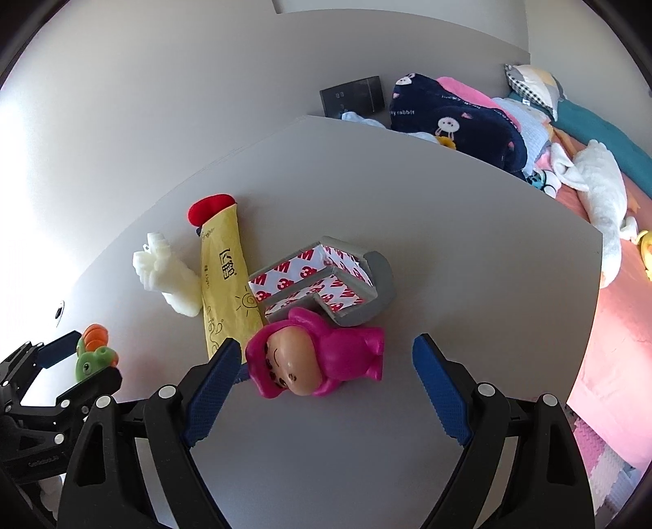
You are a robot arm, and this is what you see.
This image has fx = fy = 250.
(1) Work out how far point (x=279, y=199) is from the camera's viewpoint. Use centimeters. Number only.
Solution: 22.9
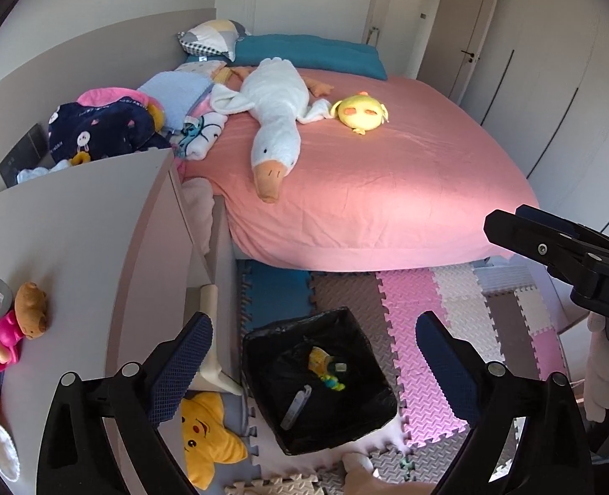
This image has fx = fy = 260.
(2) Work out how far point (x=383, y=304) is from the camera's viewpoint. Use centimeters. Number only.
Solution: 97.5
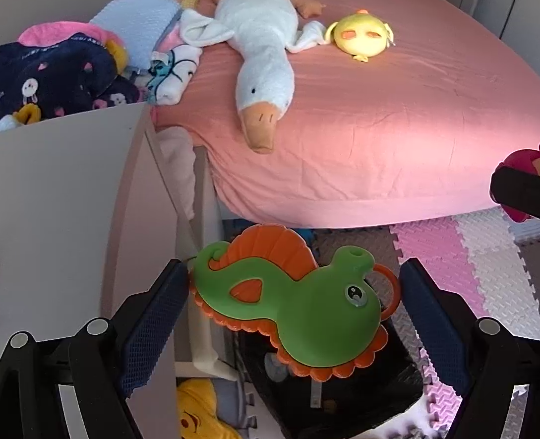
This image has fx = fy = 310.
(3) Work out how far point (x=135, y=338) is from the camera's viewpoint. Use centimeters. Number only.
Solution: 7.6
